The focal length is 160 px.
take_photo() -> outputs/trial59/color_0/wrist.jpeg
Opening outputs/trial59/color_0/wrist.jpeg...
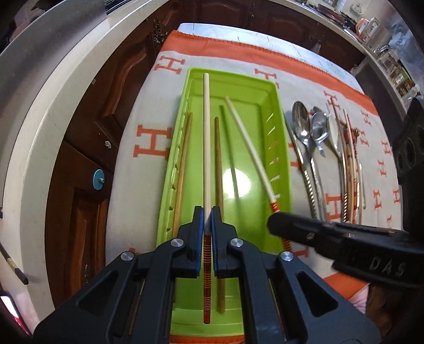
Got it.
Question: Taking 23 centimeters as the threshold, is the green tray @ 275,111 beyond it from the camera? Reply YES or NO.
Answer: NO.

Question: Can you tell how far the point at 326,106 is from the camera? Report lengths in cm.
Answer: Roughly 25.4 centimeters.

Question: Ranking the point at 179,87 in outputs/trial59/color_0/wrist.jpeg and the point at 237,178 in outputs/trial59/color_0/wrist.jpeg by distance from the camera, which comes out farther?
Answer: The point at 179,87 in outputs/trial59/color_0/wrist.jpeg.

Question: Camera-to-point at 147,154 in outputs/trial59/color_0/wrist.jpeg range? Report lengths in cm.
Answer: Roughly 18.4 centimeters.

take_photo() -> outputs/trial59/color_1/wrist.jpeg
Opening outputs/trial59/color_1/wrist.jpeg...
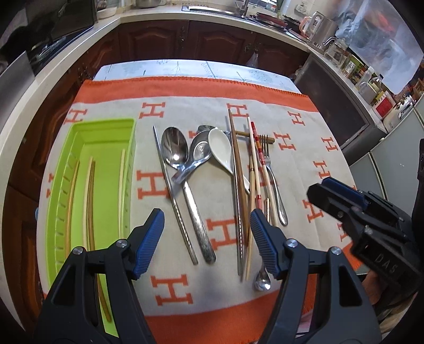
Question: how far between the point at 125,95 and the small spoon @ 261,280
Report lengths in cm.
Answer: Roughly 41.8 centimeters.

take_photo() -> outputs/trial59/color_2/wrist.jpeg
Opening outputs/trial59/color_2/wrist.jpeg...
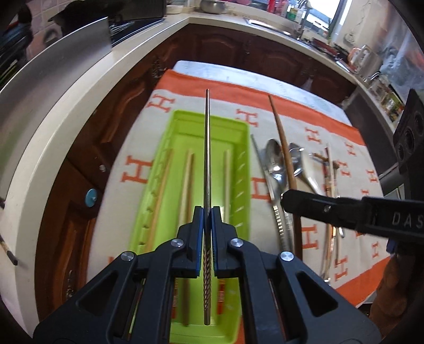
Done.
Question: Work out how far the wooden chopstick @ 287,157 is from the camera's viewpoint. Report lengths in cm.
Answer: Roughly 13.0 centimeters.

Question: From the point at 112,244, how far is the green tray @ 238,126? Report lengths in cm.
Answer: Roughly 24.6 centimeters.

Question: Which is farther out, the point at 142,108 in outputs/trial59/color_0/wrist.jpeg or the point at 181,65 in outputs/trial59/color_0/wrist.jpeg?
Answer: The point at 181,65 in outputs/trial59/color_0/wrist.jpeg.

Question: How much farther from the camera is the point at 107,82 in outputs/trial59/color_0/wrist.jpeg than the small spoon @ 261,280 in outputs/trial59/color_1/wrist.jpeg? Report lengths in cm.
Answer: 3.8 centimeters.

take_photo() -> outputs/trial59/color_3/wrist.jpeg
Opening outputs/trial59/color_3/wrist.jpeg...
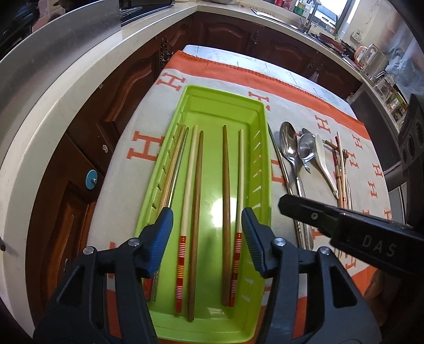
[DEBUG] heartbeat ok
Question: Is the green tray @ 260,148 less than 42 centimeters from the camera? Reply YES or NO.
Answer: YES.

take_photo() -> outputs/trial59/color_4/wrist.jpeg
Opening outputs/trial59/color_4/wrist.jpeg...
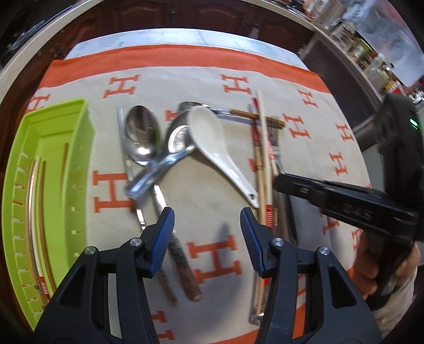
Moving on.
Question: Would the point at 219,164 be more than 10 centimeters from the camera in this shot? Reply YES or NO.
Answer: YES.

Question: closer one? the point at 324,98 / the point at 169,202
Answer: The point at 169,202.

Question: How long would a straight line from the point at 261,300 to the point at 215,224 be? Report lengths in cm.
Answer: Roughly 10.7 centimeters.

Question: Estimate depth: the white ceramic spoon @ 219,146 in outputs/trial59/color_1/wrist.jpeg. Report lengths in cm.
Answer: Roughly 25.5 centimeters.

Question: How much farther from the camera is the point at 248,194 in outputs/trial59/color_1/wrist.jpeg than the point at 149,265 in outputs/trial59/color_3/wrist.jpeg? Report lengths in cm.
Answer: 17.4 centimeters.

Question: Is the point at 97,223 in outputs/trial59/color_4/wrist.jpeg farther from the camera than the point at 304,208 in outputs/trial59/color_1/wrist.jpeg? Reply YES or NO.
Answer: NO.

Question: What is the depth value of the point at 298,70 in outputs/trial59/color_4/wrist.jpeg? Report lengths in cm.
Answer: Roughly 31.7 centimeters.

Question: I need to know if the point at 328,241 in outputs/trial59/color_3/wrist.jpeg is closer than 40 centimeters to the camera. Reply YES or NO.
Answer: YES.

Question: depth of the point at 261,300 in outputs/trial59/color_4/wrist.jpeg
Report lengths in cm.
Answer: Roughly 12.4 centimeters.

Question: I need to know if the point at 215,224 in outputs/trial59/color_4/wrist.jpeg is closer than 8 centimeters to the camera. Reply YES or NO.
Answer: NO.

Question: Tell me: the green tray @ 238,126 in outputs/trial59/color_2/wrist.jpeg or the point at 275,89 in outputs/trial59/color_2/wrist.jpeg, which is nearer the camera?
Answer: The green tray @ 238,126 in outputs/trial59/color_2/wrist.jpeg.

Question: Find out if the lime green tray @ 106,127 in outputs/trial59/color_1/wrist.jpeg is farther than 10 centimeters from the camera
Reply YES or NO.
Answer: YES.

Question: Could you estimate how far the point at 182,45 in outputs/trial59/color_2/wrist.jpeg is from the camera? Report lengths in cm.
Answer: Roughly 66.6 centimeters.

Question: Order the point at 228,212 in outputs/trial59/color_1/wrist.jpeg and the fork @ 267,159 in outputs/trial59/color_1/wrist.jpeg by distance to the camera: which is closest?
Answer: The point at 228,212 in outputs/trial59/color_1/wrist.jpeg.

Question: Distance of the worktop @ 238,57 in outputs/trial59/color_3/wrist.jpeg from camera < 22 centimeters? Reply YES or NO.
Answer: NO.

